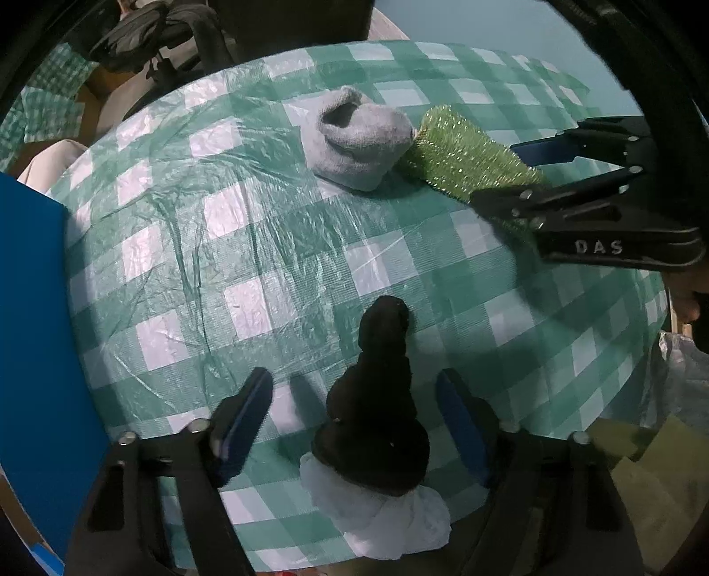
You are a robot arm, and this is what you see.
deeper object, the surface at <485, 463> vs the surface at <539, 150> ... The surface at <539, 150>
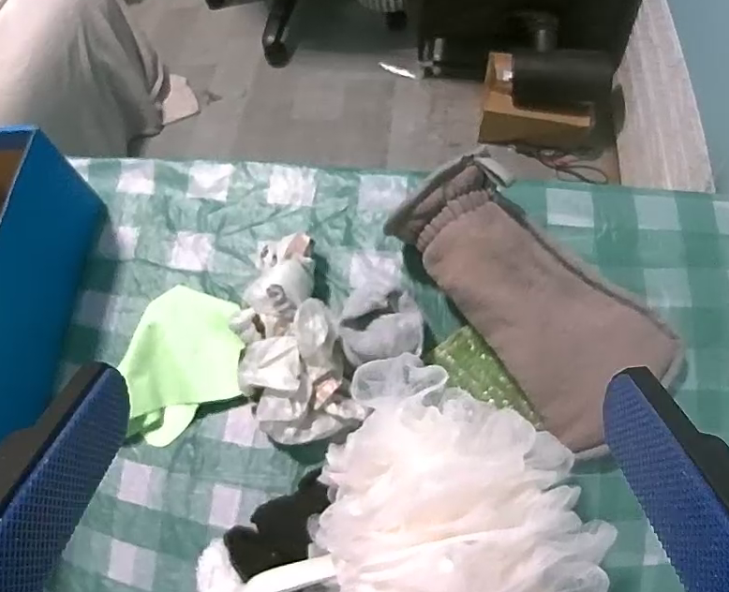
deeper object, the surface at <25, 327> vs the surface at <653, 177> ... The surface at <653, 177>
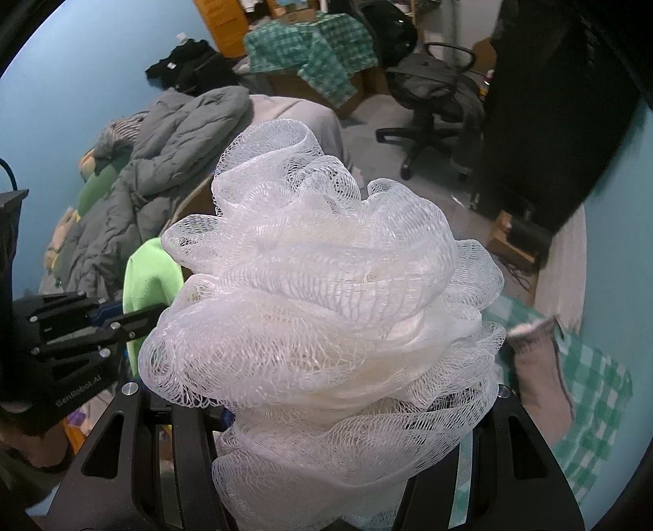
deeper object, the surface at <125, 221> vs the surface at <220, 192> ... The surface at <125, 221>
